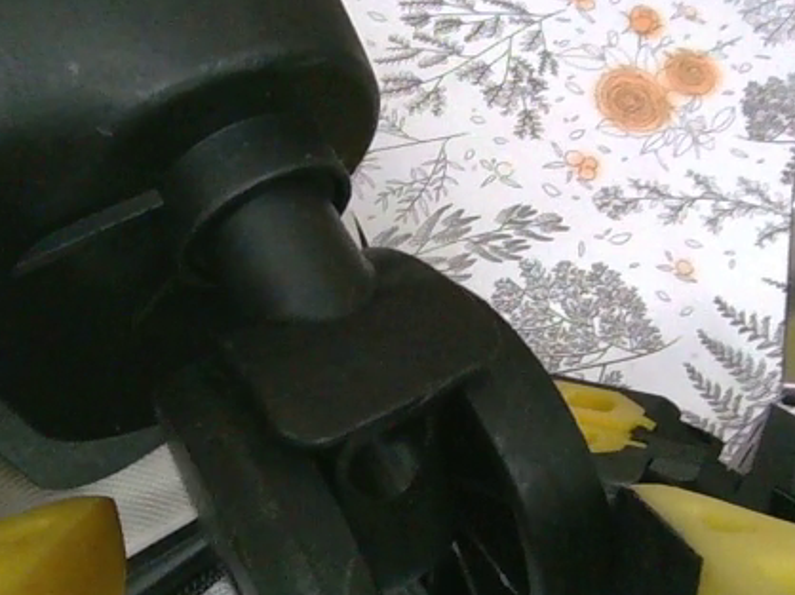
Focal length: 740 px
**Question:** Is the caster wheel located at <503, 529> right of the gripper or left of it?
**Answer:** right

